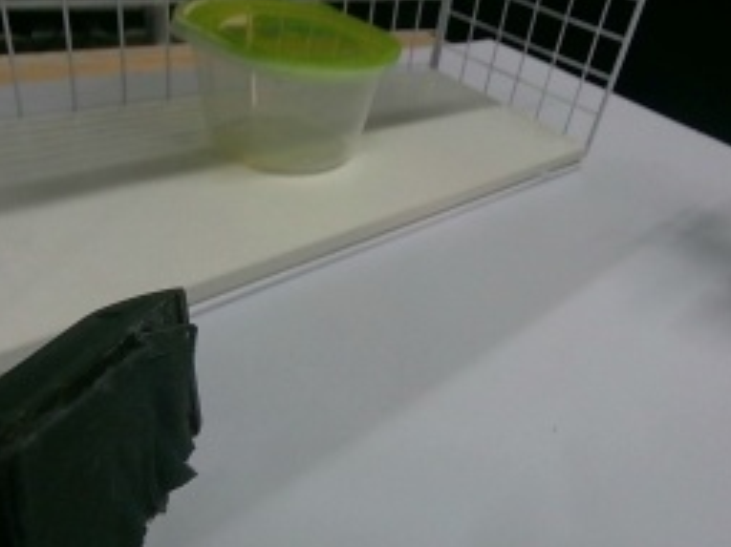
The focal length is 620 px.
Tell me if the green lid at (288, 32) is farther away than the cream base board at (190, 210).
yes
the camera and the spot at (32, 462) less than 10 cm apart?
yes
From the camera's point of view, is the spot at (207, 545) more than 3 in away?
yes
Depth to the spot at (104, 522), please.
6.9 cm
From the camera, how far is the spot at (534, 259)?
32.6 cm
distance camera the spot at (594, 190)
41.2 cm
